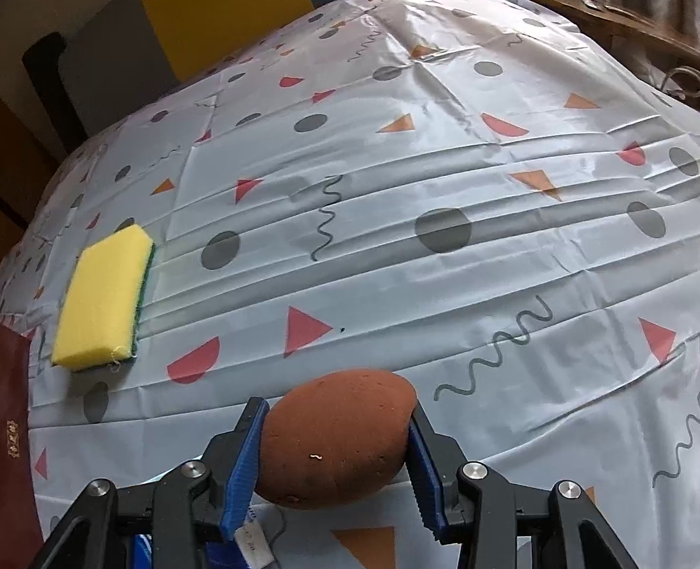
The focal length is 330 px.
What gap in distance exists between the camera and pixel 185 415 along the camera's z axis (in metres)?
0.147

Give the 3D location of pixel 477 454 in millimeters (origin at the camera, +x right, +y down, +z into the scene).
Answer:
(51, 65, 110)

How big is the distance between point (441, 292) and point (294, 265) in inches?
3.15

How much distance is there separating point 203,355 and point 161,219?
151 millimetres

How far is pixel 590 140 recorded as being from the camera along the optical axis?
184 mm

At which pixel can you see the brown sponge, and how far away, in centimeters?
(338, 436), 9.3 centimeters

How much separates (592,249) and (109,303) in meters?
0.284

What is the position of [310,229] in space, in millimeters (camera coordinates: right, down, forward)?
(-23, -33, 193)

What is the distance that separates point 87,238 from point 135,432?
26.7 centimetres

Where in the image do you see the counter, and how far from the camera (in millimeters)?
(443, 276), 156 millimeters

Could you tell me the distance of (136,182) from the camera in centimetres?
31.8

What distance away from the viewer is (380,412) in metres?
0.098

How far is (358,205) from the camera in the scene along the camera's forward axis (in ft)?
0.638

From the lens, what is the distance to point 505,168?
7.27 inches

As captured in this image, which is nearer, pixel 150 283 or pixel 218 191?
pixel 150 283

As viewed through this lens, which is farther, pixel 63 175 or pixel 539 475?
pixel 63 175

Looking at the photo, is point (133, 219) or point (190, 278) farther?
point (133, 219)

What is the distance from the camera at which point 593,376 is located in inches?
4.41

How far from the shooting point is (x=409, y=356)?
0.460ft
